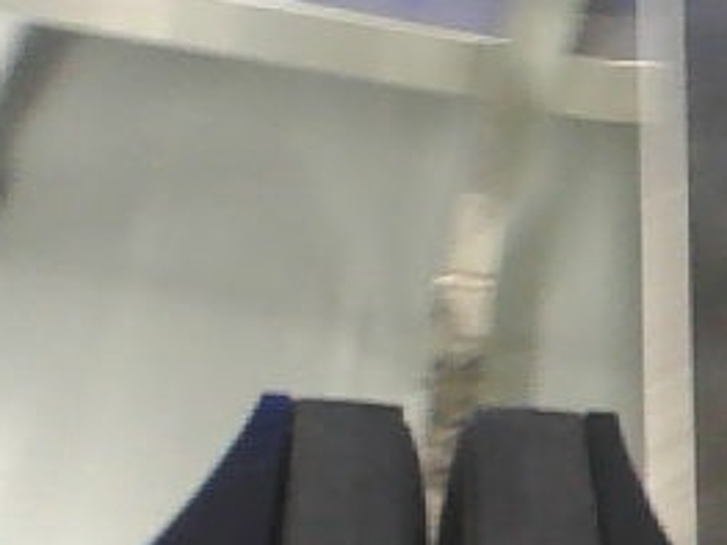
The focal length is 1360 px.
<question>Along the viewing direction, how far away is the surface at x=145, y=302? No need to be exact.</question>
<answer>120 centimetres.</answer>
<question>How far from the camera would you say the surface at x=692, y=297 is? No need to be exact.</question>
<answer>29 centimetres.</answer>
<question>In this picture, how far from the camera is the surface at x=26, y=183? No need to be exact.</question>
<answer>125 centimetres.</answer>
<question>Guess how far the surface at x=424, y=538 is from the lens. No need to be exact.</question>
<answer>10 centimetres.</answer>
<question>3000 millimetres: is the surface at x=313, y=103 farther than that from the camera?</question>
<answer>No.</answer>
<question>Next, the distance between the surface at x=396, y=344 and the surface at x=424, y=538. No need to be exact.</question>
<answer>109 centimetres.</answer>
